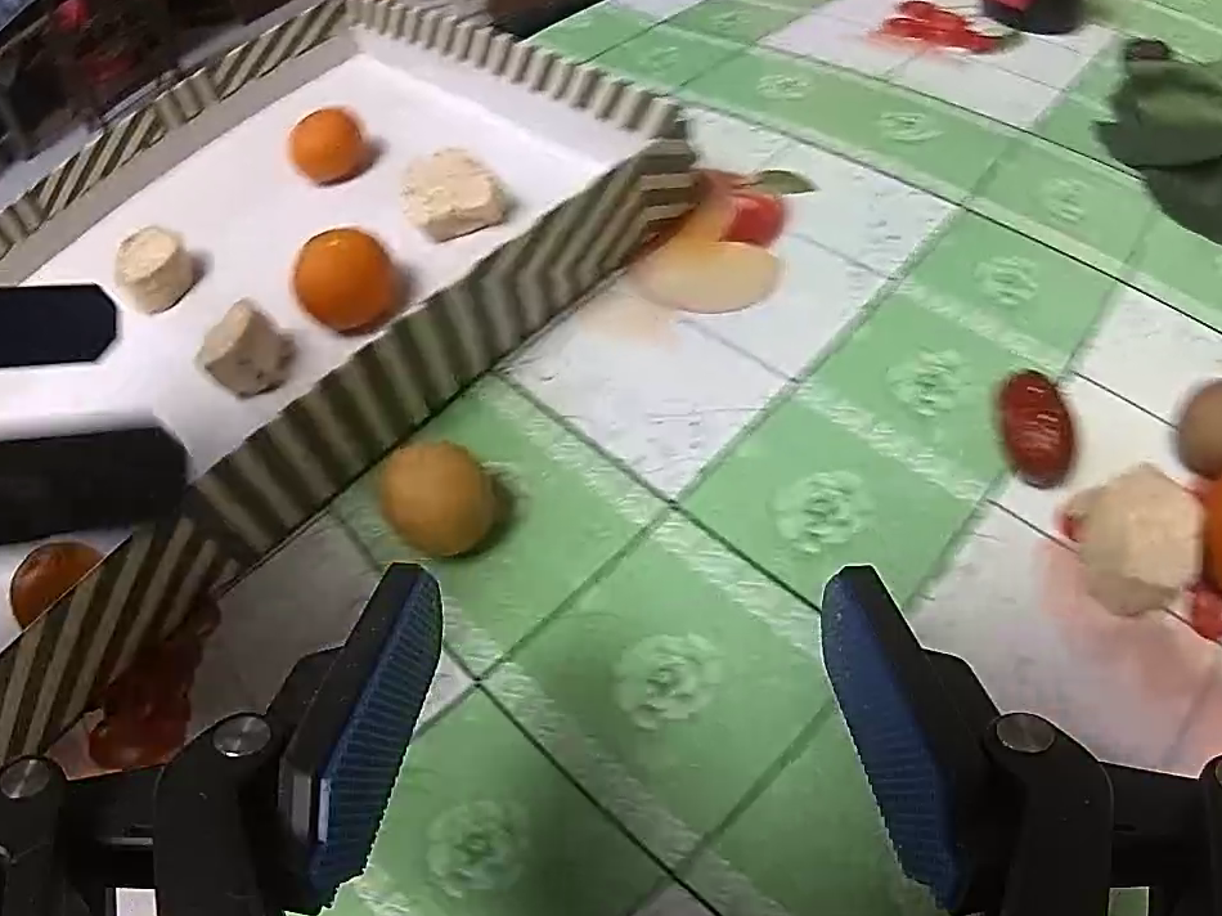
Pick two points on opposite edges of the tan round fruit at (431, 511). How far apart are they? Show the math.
Physical span: about 2.6 cm
Edges: (404, 544), (476, 457)
Apparent span = sqrt((476 - 404)^2 + (544 - 457)^2) = 113 px
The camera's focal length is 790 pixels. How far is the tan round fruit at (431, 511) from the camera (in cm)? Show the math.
Distance from the camera = focal length * physical span / apparent span = 790 * 2.6 / 113 = 18.2 cm
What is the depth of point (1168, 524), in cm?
13.5
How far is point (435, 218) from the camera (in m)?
0.248
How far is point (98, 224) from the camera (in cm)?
29.9
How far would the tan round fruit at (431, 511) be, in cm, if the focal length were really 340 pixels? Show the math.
Distance from the camera = focal length * physical span / apparent span = 340 * 2.6 / 113 = 7.8 cm
